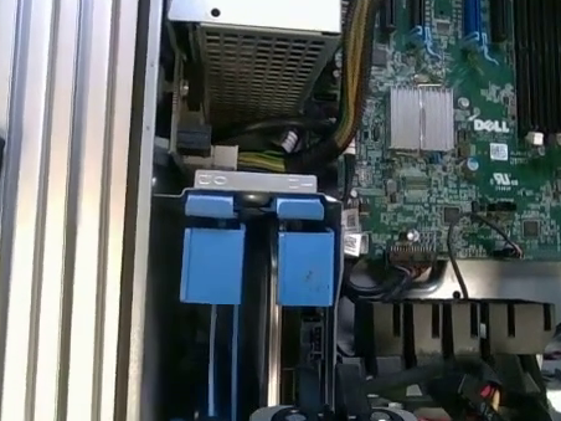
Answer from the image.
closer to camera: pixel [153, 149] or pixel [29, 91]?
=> pixel [153, 149]
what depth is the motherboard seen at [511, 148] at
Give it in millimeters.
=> 330 mm
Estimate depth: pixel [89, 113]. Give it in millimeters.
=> 326 mm
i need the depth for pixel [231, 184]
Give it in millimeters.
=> 173 mm
